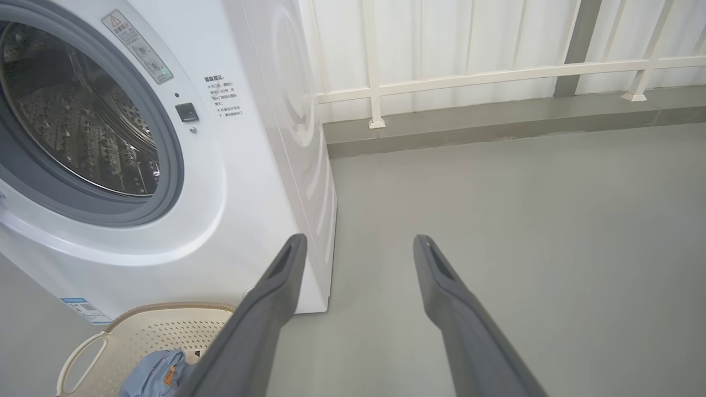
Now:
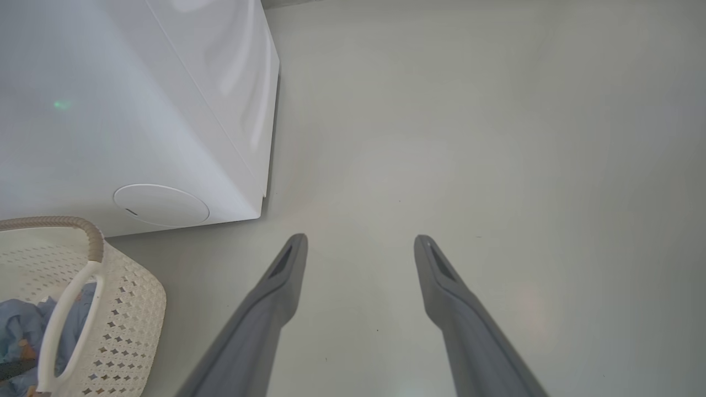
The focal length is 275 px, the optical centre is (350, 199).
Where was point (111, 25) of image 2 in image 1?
[290, 211]
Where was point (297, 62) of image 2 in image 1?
[350, 194]
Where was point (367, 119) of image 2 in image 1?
[401, 240]
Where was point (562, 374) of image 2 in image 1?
out of view
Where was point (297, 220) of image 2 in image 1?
[351, 315]
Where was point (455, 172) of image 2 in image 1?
[467, 285]
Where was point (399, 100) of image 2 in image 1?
[425, 227]
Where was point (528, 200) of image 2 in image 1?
[523, 309]
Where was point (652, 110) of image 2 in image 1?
[622, 238]
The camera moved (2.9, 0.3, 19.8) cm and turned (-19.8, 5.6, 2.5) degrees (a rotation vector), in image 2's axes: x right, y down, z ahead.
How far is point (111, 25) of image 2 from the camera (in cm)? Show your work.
Same point in image 1: (290, 211)
Lens distortion: too large to triangulate
Depth ≈ 16.9 cm
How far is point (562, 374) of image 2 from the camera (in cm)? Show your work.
Same point in image 1: out of view, so can't triangulate
Depth ≈ 27.1 cm
